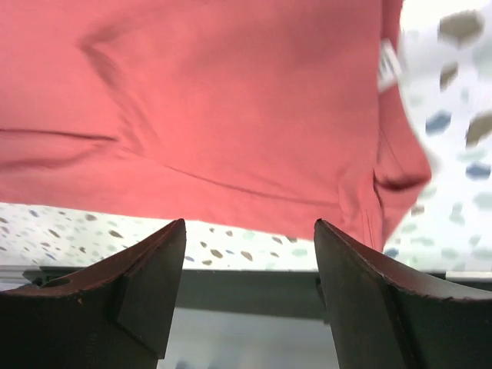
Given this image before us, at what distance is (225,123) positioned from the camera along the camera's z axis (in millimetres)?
236

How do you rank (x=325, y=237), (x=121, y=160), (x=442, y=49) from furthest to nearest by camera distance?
(x=121, y=160) → (x=442, y=49) → (x=325, y=237)

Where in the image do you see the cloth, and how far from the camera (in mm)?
(215,100), 224 mm

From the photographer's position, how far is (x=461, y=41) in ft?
0.52

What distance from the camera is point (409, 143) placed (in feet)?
0.69

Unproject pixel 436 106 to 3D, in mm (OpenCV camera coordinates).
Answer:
(115, -52, 186)

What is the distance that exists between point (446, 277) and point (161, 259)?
0.30 m

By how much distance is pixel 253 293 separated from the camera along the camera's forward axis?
0.42 meters

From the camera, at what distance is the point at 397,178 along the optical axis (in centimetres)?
23.1

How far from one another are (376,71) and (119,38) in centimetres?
17.4

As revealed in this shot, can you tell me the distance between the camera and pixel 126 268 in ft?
0.28

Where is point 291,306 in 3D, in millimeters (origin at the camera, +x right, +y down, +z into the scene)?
(54, 161, 414)

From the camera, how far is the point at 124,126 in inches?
10.51

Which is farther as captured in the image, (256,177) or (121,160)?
(121,160)

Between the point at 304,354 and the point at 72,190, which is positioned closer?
the point at 72,190

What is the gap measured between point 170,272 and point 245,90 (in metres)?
0.14

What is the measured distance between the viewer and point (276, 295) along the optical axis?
40.4 centimetres

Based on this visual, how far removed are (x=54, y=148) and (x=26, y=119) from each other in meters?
0.04
